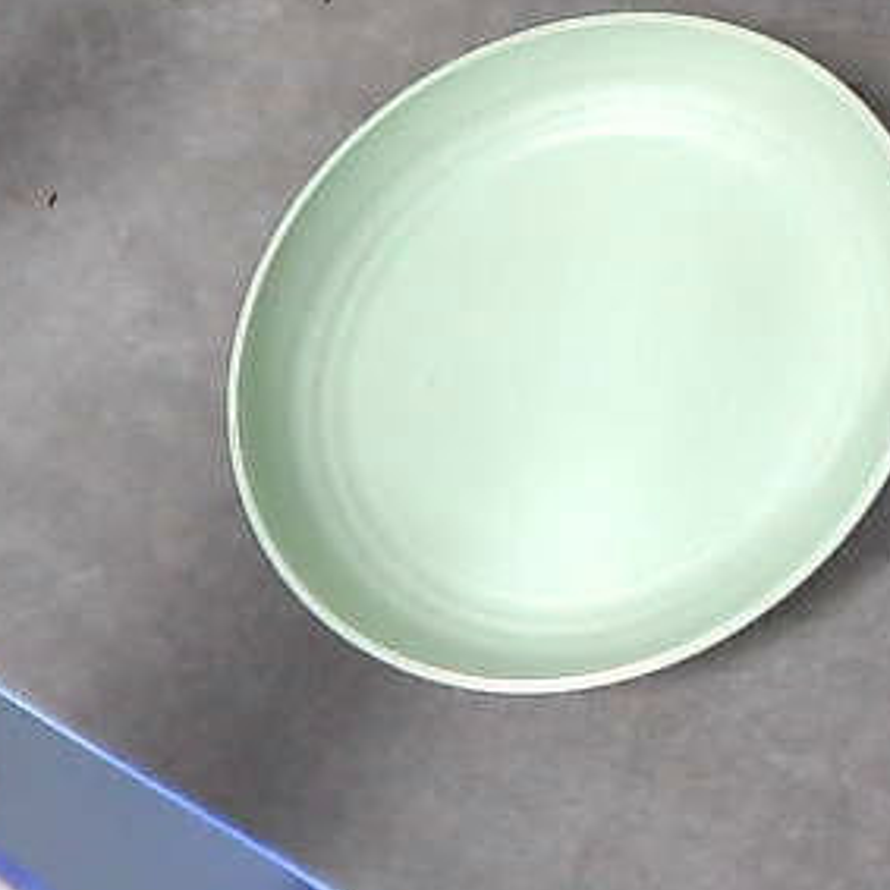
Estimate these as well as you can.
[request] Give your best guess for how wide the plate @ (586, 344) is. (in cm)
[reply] ~19.5 centimeters
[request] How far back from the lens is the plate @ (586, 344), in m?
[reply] ~0.393 meters
